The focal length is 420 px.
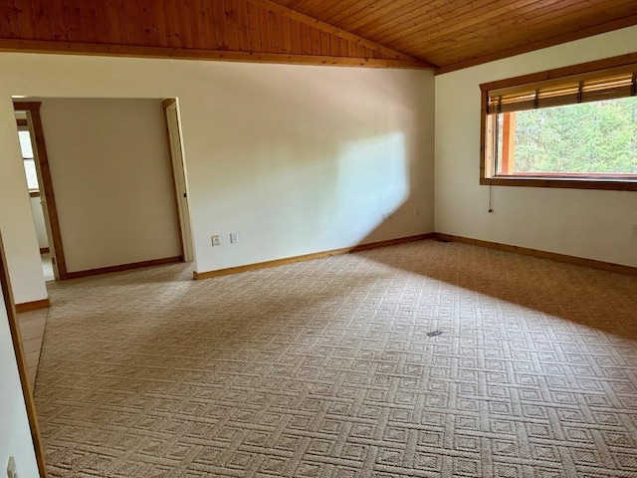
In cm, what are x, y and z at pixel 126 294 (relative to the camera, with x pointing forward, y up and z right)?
(429, -56, -195)

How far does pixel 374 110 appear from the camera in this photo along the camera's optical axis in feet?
18.0

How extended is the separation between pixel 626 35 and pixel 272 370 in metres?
4.21

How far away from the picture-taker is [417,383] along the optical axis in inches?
93.0

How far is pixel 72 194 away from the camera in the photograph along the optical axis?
500 centimetres

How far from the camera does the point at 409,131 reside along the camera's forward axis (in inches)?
229

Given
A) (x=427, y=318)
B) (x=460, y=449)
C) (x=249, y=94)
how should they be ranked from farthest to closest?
1. (x=249, y=94)
2. (x=427, y=318)
3. (x=460, y=449)

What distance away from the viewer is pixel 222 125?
4598 millimetres

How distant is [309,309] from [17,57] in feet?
11.0

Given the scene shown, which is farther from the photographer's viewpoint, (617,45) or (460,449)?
(617,45)

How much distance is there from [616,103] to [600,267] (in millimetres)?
1618

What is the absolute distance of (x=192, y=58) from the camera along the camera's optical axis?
4.35m

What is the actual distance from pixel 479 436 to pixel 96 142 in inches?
199

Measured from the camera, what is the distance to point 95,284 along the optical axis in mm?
4746

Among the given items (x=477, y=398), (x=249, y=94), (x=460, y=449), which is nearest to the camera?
(x=460, y=449)

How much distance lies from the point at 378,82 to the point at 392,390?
14.1 feet

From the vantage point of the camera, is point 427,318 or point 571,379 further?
point 427,318

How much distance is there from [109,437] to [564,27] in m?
4.99

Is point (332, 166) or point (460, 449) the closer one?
point (460, 449)

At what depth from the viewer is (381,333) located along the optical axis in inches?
121

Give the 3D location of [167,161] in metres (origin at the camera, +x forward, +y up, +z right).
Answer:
(5.49, 1.00, -1.96)

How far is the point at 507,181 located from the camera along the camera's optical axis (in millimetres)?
5105

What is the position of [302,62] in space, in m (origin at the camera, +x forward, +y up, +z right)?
(4.91, 2.05, -0.19)
